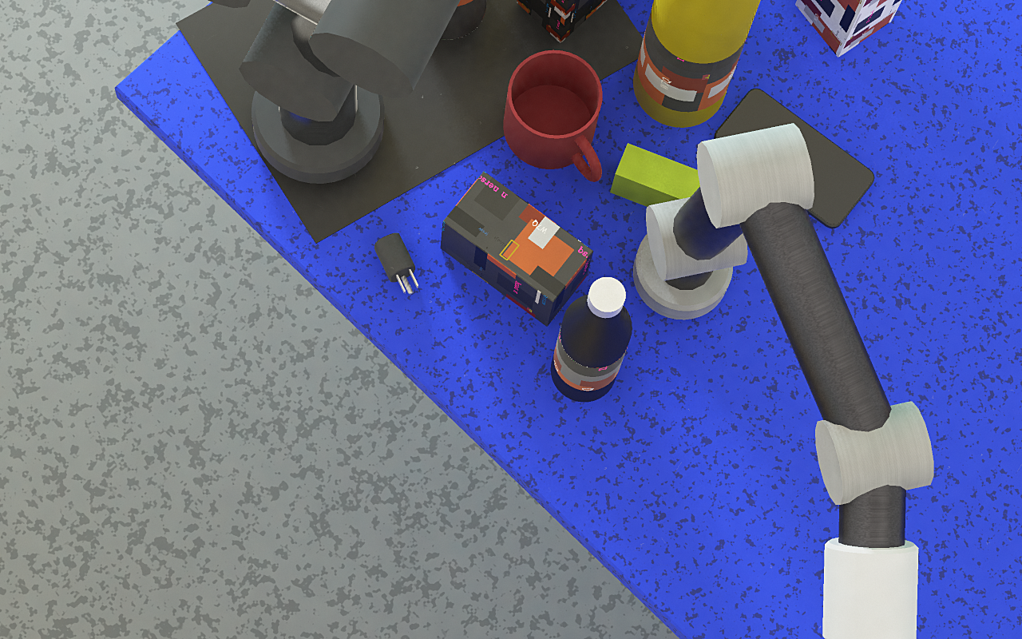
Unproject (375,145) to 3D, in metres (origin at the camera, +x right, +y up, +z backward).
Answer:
(-0.124, 0.159, -2.241)

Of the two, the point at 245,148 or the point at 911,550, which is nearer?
the point at 911,550

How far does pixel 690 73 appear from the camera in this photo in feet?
7.089

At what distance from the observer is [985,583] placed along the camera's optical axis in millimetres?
2179

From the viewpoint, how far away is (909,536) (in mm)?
2188

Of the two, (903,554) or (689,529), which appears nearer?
(903,554)

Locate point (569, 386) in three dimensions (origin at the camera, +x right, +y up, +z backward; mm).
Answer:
(52, -59, -2170)

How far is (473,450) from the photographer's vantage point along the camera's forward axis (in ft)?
9.445

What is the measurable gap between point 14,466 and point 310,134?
829 millimetres

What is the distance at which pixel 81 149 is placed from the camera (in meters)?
2.959

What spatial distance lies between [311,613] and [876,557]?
1.089 m

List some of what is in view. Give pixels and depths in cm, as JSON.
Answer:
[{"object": "bottle", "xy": [592, 342], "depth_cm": 205.4}, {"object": "mug", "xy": [554, 113], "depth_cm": 227.9}]

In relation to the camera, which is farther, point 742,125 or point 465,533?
point 465,533

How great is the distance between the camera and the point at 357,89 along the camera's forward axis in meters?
2.242

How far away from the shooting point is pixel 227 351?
2897mm

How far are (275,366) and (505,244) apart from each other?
791 mm

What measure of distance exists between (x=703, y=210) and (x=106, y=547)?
44.01 inches

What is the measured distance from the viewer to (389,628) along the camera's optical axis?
2.813 meters
